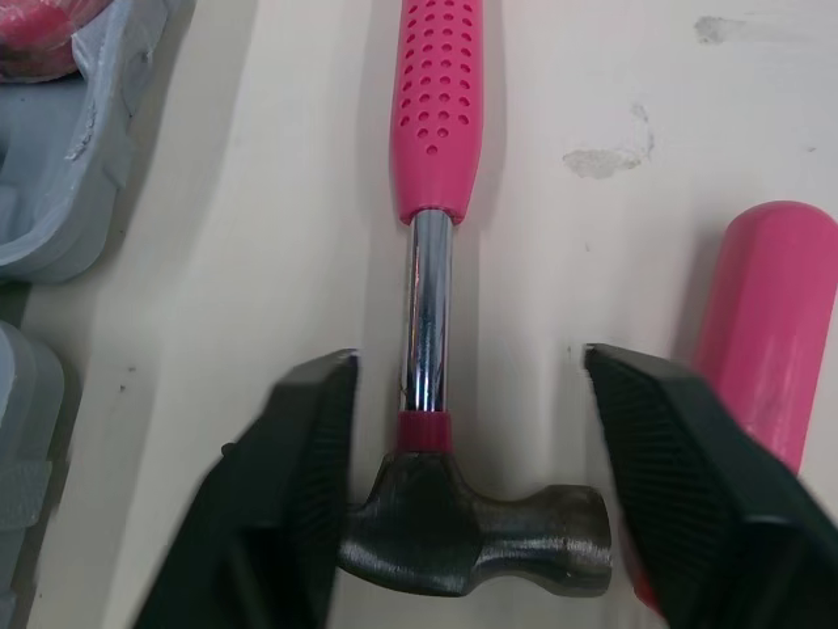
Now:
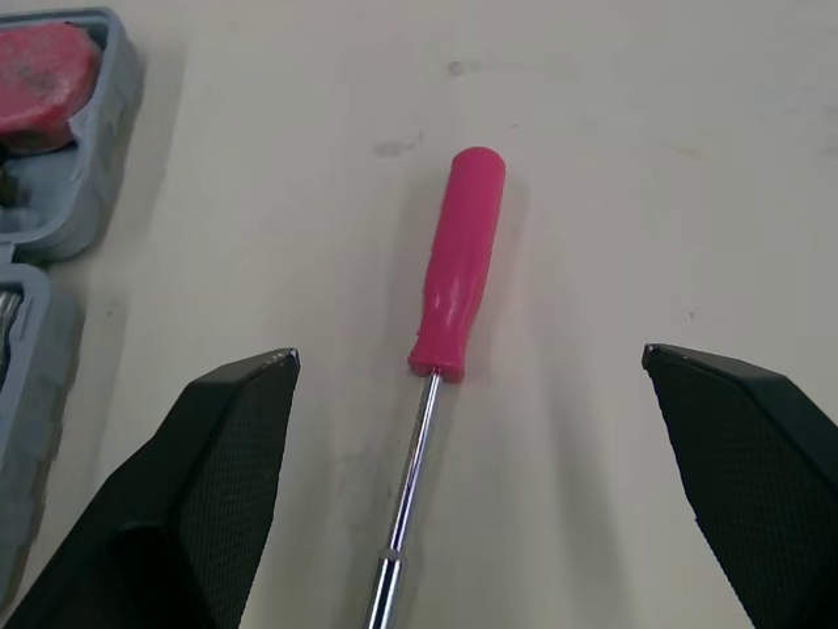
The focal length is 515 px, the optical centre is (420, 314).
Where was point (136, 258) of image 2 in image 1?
[171, 298]
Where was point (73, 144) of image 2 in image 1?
[80, 80]
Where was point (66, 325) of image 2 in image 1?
[48, 415]
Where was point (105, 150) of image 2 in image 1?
[130, 96]
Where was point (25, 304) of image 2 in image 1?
out of view
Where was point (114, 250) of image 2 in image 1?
[135, 278]
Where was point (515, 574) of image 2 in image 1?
out of view
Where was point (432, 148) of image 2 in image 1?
[674, 173]
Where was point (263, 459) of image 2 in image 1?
on the gripper
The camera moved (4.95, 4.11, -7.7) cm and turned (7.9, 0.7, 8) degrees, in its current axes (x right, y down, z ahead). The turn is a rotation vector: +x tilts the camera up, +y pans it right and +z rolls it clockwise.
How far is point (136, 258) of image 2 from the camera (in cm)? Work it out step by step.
In image 1: (171, 298)
Lens distortion: small
Without the rotation = (171, 298) rotated by (-7.9, -0.7, -8) degrees = (166, 405)
Parallax in y = 405 - 258 = 147 px
Pixels from centre = 405 - 314 = 91 px
Depth = (focal length * move down - pixels from centre * move ahead) / parallax = (515 * 4.11 - 91 * (-7.7)) / 147 = (2116.65 - (-700.7)) / 147 = 2817.35 / 147 = 19.2 cm
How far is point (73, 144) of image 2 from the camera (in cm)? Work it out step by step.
In image 1: (80, 80)
Lens distortion: small
Without the rotation = (80, 80) rotated by (-7.9, -0.7, -8) degrees = (63, 206)
Parallax in y = 206 - 144 = 62 px
Pixels from centre = 206 - 314 = -108 px
Depth = (focal length * move down - pixels from centre * move ahead) / parallax = (515 * 4.11 - (-108) * (-7.7)) / 62 = (2116.65 - 831.6) / 62 = 1285.05 / 62 = 20.7 cm
